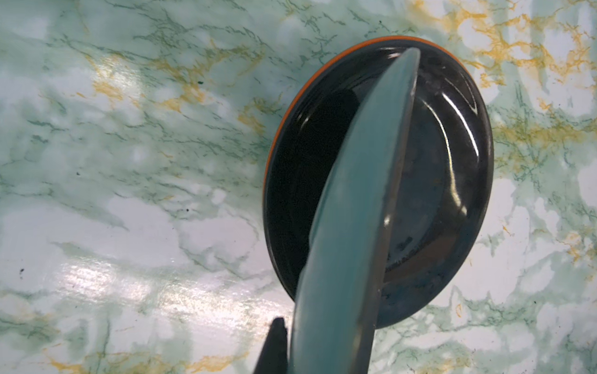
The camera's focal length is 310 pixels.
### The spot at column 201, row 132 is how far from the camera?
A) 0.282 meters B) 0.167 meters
B) 0.167 meters

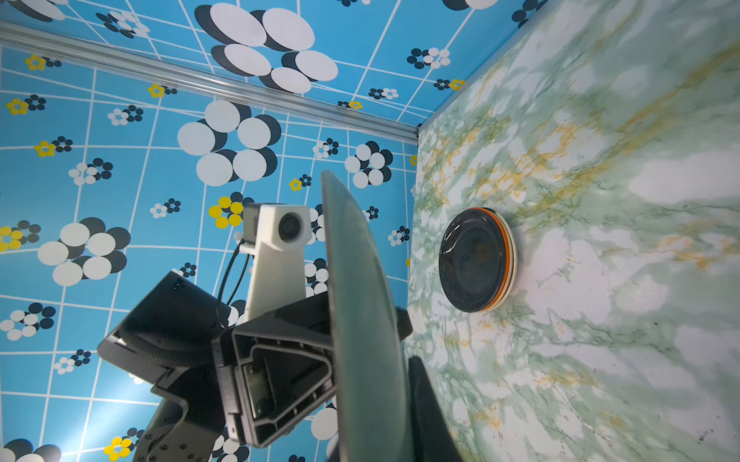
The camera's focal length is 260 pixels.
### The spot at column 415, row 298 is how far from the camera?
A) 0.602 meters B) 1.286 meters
A) 0.602 meters

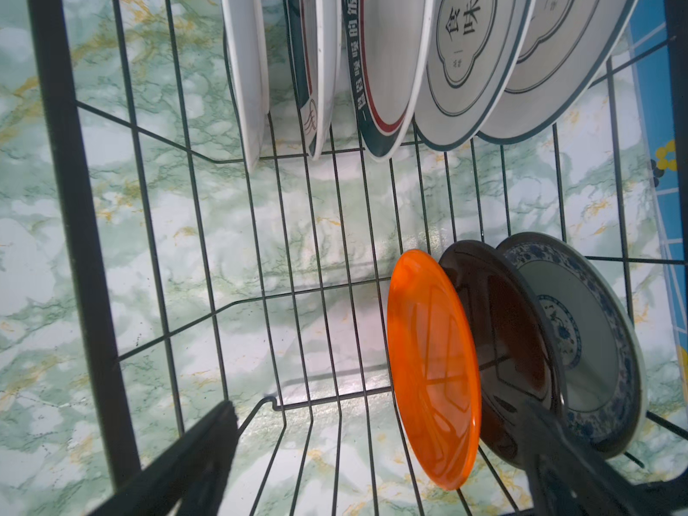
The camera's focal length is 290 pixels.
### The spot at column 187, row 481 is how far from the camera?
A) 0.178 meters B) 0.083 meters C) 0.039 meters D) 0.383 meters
B) 0.083 meters

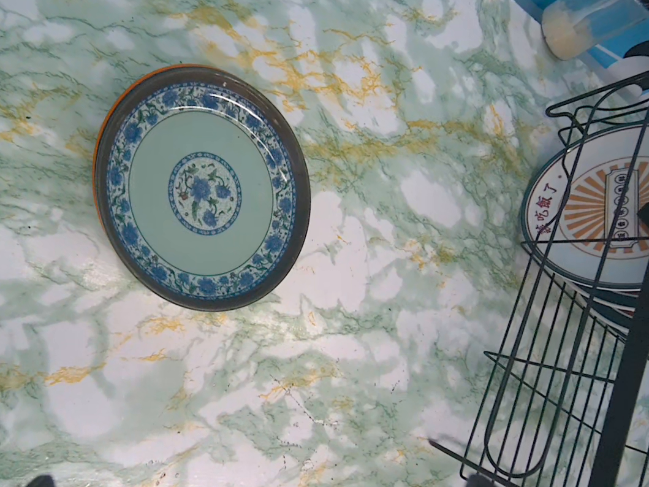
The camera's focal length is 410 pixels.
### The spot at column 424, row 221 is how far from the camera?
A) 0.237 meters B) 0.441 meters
B) 0.441 meters

